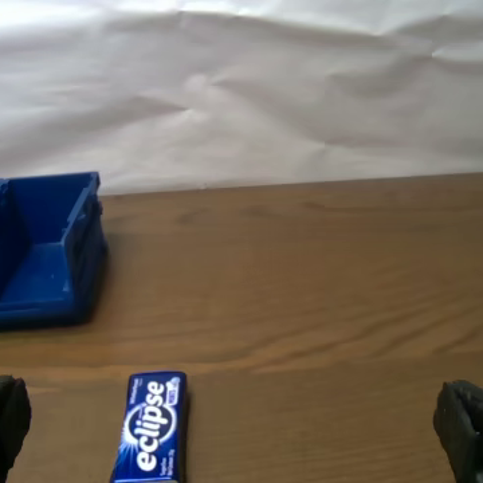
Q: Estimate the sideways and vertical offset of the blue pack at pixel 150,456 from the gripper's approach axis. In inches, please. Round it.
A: Left: 2 inches, down: 6 inches.
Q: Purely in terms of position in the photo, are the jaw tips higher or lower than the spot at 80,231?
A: Lower.
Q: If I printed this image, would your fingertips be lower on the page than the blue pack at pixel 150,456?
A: No.
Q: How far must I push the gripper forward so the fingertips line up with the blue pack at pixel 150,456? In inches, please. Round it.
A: 3 inches.
